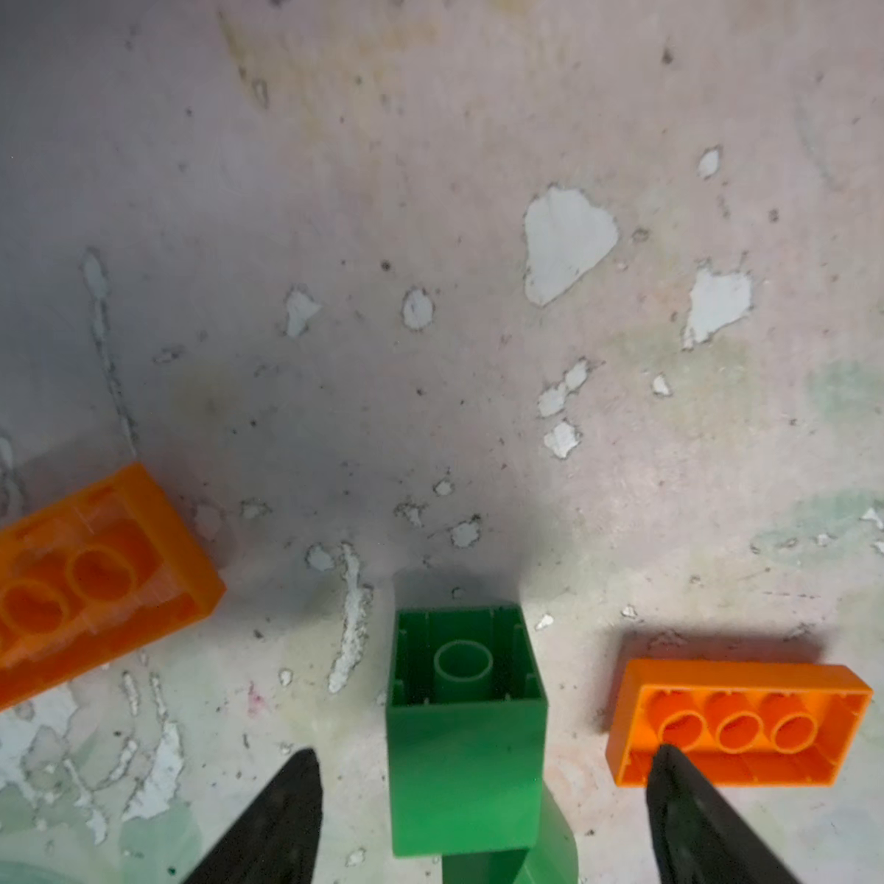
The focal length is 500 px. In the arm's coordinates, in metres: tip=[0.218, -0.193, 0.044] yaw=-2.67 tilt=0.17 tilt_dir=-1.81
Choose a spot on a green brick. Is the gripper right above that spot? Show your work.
Green brick: at (467, 765)
Going straight down, the gripper lands at: (478, 746)
Offset right in the image ~ -0.003 m
Offset up in the image ~ -0.003 m
Image right, in the arm's axes = (cos(yaw), sin(yaw)) = (cos(-2.67), sin(-2.67)) = (-0.891, -0.454)
Image up, in the arm's axes = (-sin(yaw), cos(yaw)) = (0.454, -0.891)
Move = offset right * image right + offset up * image up = -0.003 * (-0.891, -0.454) + (-0.003) * (0.454, -0.891) = (0.001, 0.004) m
Goal = tip + move = (0.218, -0.193) + (0.001, 0.004) = (0.219, -0.189) m
Length of the move = sqrt(0.001**2 + 0.004**2) = 0.004 m
Lined up (within 0.02 m)? 0.004 < 0.02, so yes
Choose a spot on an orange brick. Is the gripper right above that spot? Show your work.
Orange brick: at (24, 597)
Going straight down, the gripper lands at: (478, 746)
Offset right in the image ~ -0.090 m
Offset up in the image ~ 0.024 m
Image right, in the arm's axes = (cos(yaw), sin(yaw)) = (cos(-2.67), sin(-2.67)) = (-0.891, -0.454)
Image up, in the arm's axes = (-sin(yaw), cos(yaw)) = (0.454, -0.891)
Move = offset right * image right + offset up * image up = -0.090 * (-0.891, -0.454) + 0.024 * (0.454, -0.891) = (0.091, 0.019) m
Goal = tip + move = (0.218, -0.193) + (0.091, 0.019) = (0.309, -0.174) m
Length of the move = sqrt(0.091**2 + 0.019**2) = 0.093 m
Lined up (within 0.02 m)? 0.093 >= 0.02, so no
